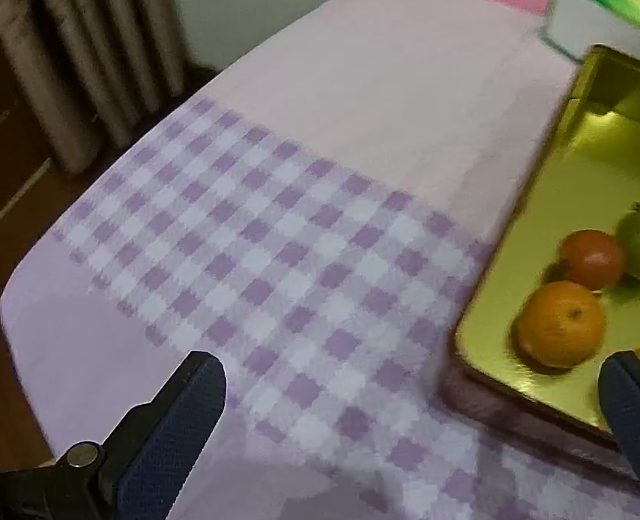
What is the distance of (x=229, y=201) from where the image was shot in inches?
10.03

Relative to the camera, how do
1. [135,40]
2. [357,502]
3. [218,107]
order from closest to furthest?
1. [357,502]
2. [218,107]
3. [135,40]

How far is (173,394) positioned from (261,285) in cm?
13.5

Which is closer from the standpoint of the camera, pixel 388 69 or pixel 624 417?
pixel 624 417

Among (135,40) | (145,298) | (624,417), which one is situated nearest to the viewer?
(624,417)

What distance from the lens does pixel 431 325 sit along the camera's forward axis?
0.203 m

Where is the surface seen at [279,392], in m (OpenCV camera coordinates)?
(-0.019, 0.058, 0.197)

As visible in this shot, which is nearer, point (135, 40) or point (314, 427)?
point (314, 427)

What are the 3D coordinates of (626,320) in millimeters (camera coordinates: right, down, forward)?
(148, 33, 190)

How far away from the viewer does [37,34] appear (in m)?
0.712

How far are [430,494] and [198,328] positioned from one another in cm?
12.9

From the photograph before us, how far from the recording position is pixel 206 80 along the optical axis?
1.091 meters

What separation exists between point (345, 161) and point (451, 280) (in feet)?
0.309

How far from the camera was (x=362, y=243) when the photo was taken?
0.229 meters

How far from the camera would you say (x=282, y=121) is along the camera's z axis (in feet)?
0.932

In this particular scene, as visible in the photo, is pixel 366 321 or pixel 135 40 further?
pixel 135 40

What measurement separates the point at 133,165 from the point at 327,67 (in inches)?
5.92

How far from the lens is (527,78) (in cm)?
28.7

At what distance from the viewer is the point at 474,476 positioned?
0.168 m

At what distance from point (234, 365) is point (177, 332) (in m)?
0.035

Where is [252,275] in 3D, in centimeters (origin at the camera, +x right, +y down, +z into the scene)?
(-3.4, 0.8, 22.9)

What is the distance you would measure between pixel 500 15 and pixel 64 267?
0.385 meters

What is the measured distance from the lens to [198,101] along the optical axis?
0.305m
